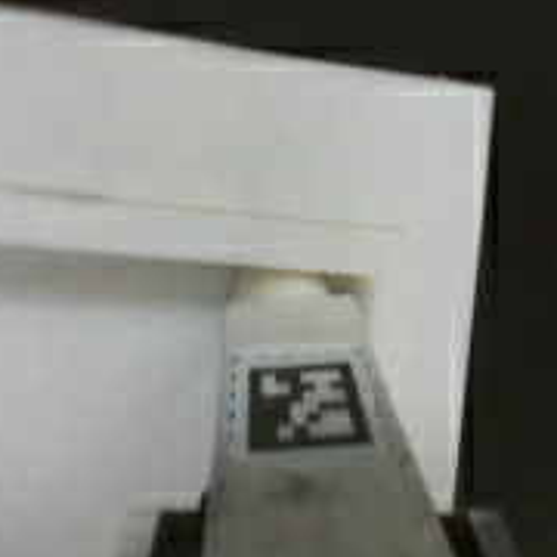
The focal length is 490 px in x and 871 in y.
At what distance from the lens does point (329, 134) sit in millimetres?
114

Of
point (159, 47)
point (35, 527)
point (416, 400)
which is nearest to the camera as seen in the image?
point (159, 47)

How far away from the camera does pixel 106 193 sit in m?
0.110

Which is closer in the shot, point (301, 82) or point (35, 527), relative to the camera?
point (301, 82)

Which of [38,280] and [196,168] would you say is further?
[38,280]

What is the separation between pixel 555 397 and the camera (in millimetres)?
166

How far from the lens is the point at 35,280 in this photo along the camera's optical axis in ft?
0.452

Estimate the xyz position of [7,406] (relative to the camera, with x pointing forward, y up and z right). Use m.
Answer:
(0.143, -0.021, -0.079)

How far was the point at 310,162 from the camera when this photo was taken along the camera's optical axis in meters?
0.115

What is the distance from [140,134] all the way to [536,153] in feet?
0.390

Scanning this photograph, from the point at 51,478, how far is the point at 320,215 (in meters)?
0.094

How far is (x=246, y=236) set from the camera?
0.116 m

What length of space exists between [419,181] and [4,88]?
94 mm

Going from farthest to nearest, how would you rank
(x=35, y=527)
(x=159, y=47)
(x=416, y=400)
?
(x=35, y=527) → (x=416, y=400) → (x=159, y=47)

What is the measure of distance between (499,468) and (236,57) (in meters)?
0.122

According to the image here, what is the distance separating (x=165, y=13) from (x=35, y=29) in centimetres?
3.7

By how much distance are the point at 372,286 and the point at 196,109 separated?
0.160ft

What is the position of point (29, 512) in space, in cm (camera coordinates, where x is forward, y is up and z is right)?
(14.8, -4.0, -7.5)

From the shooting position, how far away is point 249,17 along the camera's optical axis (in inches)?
5.34

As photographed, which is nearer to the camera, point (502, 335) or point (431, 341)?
point (431, 341)

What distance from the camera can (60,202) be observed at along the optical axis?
110mm

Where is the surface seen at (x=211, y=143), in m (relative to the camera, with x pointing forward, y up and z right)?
(0.111, 0.017, -0.015)

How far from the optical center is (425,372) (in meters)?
0.127
